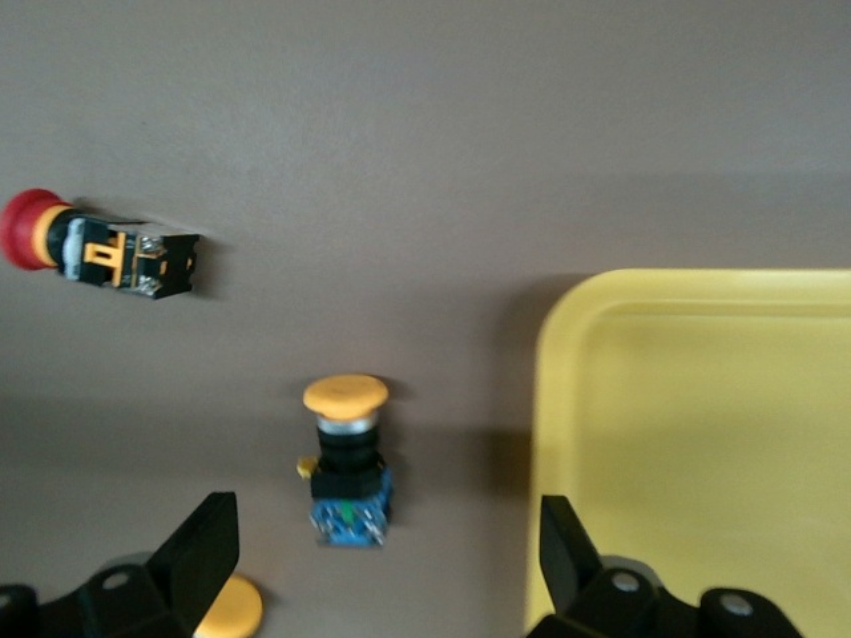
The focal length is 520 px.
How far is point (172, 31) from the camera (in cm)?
23.9
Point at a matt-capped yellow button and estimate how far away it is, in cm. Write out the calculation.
Location: (343, 398)
Edges: (303, 398), (387, 398)
Span in pixels = 387 − 303 = 84 px
True span ≈ 3.8 cm
Distance from the camera = focal length × true span ÷ span in pixels = 520 × 3.8 ÷ 84 = 23.5 cm
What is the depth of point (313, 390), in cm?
24.3
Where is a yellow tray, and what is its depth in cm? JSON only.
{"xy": [693, 395], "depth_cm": 24.8}
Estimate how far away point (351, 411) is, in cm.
23.1
